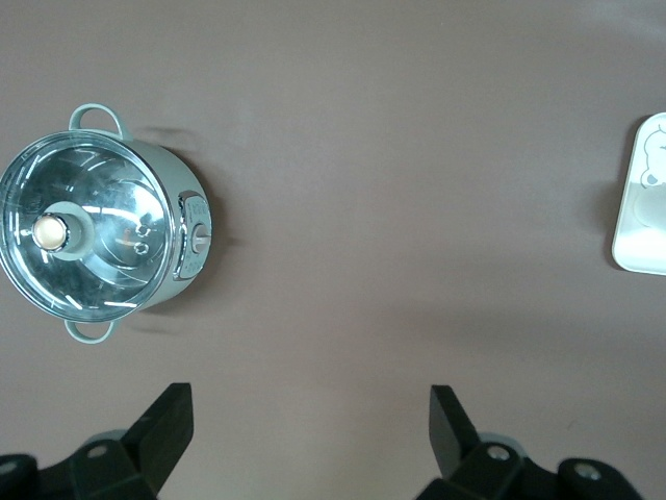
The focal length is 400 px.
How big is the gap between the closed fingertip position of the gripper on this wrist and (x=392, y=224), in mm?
463

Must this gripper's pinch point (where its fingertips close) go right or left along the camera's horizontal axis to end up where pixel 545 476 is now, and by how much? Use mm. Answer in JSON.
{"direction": "right", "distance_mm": 65}

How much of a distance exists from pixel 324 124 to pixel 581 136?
1.204 feet

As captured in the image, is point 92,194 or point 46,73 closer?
point 92,194

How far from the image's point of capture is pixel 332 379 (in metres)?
0.64

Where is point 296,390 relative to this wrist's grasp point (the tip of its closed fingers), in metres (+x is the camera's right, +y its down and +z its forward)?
(-0.055, 0.156, 0.485)

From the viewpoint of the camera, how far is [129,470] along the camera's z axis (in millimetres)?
103

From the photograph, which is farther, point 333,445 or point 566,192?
point 333,445

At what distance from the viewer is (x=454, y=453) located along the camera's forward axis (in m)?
0.12

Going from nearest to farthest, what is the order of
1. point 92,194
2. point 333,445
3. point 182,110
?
point 92,194 < point 182,110 < point 333,445

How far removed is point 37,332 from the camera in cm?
67.5

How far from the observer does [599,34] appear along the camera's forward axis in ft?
1.80

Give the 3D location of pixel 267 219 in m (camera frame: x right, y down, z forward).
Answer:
(-0.105, -0.054, 0.619)

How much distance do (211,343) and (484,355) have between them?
430 millimetres

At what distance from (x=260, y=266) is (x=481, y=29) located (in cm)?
46.7

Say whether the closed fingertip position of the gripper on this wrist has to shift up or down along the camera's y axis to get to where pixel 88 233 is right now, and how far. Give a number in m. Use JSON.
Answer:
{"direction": "up", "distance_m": 0.087}

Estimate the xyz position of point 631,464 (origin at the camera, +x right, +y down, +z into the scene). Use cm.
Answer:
(45.5, 32.3, 61.8)

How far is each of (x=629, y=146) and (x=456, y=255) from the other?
282 millimetres

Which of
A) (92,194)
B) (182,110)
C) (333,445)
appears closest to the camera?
(92,194)

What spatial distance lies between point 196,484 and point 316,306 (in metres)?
0.38

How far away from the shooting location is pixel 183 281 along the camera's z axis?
0.56 meters

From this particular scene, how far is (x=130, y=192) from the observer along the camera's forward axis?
583 millimetres

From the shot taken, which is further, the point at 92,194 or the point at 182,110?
the point at 182,110

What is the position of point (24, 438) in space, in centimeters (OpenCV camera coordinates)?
(-54.6, 32.1, 70.1)

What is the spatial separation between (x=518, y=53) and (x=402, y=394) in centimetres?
52.9

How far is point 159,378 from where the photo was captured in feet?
2.19

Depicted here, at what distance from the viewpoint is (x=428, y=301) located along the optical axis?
24.18 inches
